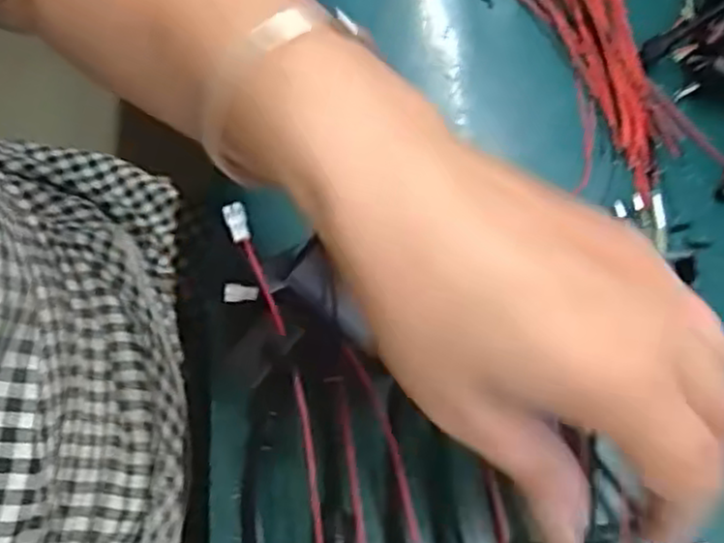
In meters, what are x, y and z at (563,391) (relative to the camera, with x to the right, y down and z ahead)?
(0.049, 0.029, 0.173)

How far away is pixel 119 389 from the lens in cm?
33.3

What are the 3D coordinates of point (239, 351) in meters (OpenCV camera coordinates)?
(-0.044, 0.029, 0.256)

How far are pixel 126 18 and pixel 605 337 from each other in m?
0.20

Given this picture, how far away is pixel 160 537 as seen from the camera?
332 millimetres

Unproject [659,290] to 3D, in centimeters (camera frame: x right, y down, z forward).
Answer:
(7.8, 0.5, 18.2)

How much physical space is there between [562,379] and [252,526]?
6.31 inches

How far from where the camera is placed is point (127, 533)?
317 millimetres

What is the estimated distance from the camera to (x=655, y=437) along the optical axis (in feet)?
0.56

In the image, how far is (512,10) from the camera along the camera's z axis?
1.272 ft

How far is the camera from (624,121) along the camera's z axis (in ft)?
1.15

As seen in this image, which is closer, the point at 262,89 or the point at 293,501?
the point at 262,89

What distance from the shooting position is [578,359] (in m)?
0.17

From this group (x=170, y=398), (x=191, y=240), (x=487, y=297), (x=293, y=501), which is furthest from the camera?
(x=191, y=240)

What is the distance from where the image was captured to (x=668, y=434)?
0.561 feet

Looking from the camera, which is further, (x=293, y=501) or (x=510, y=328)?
(x=293, y=501)

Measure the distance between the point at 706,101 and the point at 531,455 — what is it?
25.7cm

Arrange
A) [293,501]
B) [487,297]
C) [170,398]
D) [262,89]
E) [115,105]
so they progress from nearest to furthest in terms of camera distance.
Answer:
[487,297], [262,89], [293,501], [170,398], [115,105]

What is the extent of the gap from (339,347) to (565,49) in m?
0.22

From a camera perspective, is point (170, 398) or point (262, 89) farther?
point (170, 398)

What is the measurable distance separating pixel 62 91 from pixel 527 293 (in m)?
0.71

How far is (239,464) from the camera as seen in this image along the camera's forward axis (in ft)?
0.95

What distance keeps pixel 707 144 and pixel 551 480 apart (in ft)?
0.77
